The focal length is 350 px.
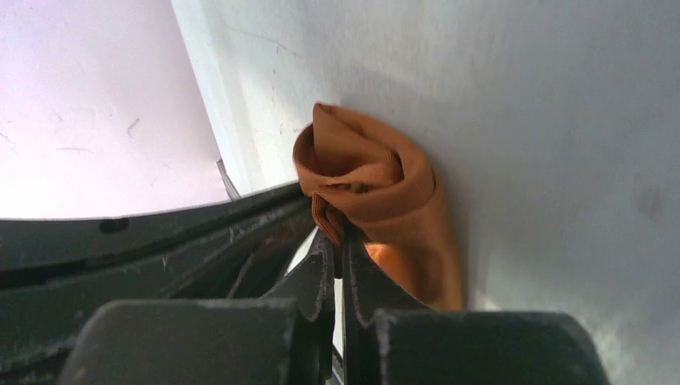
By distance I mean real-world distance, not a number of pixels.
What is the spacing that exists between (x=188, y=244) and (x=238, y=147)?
312 mm

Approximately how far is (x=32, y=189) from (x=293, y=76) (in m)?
0.607

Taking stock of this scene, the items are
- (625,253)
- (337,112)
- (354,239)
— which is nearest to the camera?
(625,253)

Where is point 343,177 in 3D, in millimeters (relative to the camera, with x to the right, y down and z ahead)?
(0, -5, 125)

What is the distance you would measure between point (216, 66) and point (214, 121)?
177 mm

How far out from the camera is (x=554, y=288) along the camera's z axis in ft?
0.293

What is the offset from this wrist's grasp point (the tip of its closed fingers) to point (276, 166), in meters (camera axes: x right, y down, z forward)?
(-0.055, -0.039, 0.145)

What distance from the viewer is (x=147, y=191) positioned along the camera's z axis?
65.9cm

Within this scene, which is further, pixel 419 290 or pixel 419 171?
pixel 419 290

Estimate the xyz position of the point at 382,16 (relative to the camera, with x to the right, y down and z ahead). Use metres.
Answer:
(0.012, -0.055, 0.107)

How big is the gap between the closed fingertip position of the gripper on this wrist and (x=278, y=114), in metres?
0.120

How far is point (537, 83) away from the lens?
0.073 meters

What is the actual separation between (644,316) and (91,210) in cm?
75.9

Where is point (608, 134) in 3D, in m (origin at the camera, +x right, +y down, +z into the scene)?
(0.050, -0.011, 0.065)

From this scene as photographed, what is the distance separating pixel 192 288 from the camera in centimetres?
12.1

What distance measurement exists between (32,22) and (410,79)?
0.584 meters

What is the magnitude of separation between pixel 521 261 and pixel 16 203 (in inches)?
29.11

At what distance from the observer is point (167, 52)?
55.0 cm

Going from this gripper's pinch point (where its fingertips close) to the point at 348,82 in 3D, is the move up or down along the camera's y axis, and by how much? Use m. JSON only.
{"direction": "up", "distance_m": 0.062}

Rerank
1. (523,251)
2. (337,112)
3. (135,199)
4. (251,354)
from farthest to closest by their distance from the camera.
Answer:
(135,199) > (337,112) > (523,251) > (251,354)

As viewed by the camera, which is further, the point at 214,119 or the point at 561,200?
the point at 214,119

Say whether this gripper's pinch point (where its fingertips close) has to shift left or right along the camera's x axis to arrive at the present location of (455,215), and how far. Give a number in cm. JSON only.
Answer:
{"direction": "right", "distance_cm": 3.8}

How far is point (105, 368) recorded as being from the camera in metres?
0.029

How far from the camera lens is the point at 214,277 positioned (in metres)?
0.129

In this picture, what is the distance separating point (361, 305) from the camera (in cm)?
7.0

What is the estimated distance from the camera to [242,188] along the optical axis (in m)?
0.531

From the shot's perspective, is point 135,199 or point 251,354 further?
point 135,199
